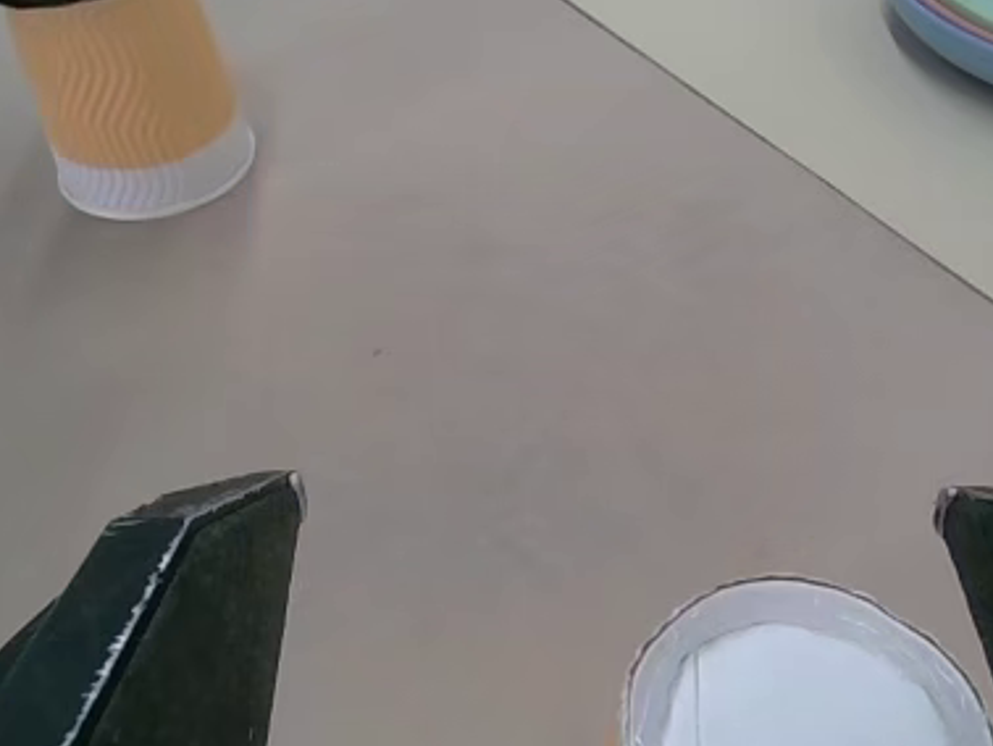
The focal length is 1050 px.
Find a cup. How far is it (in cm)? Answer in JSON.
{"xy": [151, 137], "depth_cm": 34.0}
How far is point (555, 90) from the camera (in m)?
0.42
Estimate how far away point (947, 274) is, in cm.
34.2
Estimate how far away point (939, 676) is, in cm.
15.2
